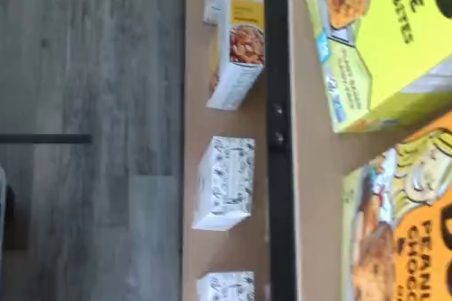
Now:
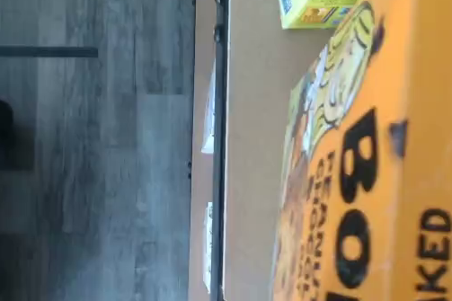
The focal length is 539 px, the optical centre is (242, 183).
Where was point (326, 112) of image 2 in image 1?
[411, 195]
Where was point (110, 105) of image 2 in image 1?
[103, 187]
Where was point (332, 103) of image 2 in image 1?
[417, 189]
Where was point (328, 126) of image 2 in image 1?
[416, 204]
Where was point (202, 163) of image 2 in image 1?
[195, 239]
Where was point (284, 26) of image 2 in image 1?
[335, 131]
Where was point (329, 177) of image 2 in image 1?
[427, 237]
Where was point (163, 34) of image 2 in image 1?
[153, 122]
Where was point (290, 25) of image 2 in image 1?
[341, 130]
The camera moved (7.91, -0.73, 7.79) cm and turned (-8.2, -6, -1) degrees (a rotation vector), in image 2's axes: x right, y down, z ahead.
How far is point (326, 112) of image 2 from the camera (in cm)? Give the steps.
Match in image 1: (411, 195)
Lens distortion: small
With the camera's turn undone = (411, 195) rotated by (8.2, 6, 1) degrees = (477, 120)
Parallax in x = 477 − 326 = 151 px
Pixels from centre = 477 − 242 = 235 px
Depth = (focal length × move right − pixels from centre × move ahead) / parallax = (539 × 7.91 − 235 × 7.79) / 151 = (4263.49 − 1830.65) / 151 = 2432.84 / 151 = 16.1 cm
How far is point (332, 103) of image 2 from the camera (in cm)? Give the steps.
Match in image 1: (417, 189)
Lens distortion: small
With the camera's turn undone = (417, 189) rotated by (8.2, 6, 1) degrees = (484, 114)
Parallax in x = 484 − 332 = 152 px
Pixels from centre = 484 − 242 = 242 px
Depth = (focal length × move right − pixels from centre × move ahead) / parallax = (539 × 7.91 − 242 × 7.79) / 152 = (4263.49 − 1885.18) / 152 = 2378.31 / 152 = 15.6 cm
